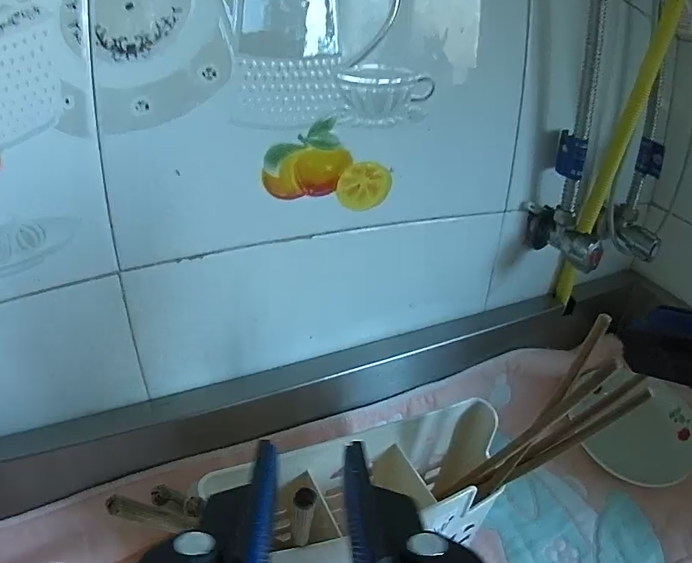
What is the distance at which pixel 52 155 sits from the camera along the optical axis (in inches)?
8.42

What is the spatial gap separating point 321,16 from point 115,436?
0.318 meters

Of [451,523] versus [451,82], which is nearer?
[451,523]

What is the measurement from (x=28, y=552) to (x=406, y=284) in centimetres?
39.2

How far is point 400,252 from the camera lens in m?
0.370

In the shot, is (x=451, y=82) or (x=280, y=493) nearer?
(x=280, y=493)

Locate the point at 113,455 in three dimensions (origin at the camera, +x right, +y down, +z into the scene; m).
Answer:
(-0.171, 0.125, 0.289)

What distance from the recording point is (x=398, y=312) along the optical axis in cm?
39.8

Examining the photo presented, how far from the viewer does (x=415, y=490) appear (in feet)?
0.859

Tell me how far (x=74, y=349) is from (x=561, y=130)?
0.456 meters

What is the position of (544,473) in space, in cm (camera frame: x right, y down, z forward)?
(20.8, 18.9, 40.9)

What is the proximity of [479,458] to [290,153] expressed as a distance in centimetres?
24.3

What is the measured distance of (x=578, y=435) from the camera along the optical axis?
240mm

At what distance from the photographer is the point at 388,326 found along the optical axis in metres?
0.401

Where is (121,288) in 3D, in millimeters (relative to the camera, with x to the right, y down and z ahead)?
(-144, 2, 272)

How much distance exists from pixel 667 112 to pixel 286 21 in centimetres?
53.6

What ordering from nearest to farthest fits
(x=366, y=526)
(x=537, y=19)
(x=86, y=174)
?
(x=366, y=526) < (x=86, y=174) < (x=537, y=19)

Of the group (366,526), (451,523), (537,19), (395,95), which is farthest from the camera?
(537,19)

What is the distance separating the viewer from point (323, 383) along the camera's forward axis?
361 millimetres

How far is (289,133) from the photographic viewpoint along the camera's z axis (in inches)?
11.09

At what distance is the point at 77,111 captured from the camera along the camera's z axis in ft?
0.693

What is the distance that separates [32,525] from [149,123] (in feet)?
1.017

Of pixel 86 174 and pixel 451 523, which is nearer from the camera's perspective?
pixel 86 174
